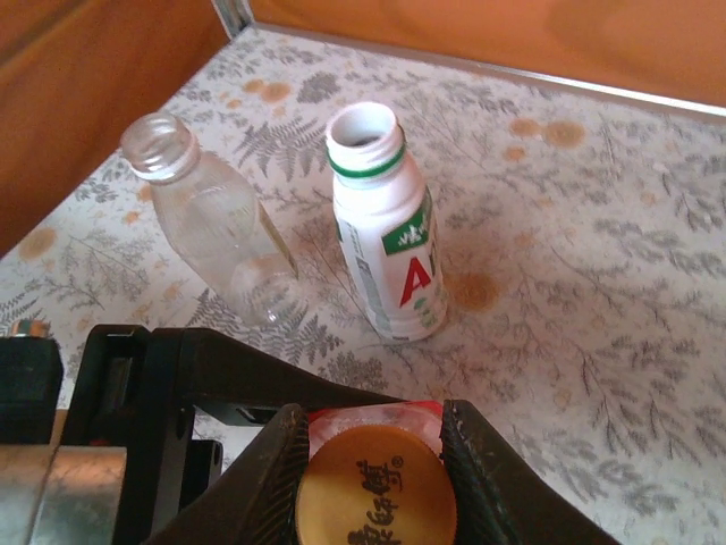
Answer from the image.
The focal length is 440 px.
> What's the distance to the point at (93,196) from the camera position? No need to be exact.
54 centimetres
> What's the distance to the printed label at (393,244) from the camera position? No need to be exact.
25 centimetres
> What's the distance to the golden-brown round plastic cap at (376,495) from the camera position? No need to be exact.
8 centimetres
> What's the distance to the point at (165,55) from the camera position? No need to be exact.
66 centimetres
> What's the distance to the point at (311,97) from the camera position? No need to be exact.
56 centimetres
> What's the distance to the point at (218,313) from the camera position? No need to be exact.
42 centimetres
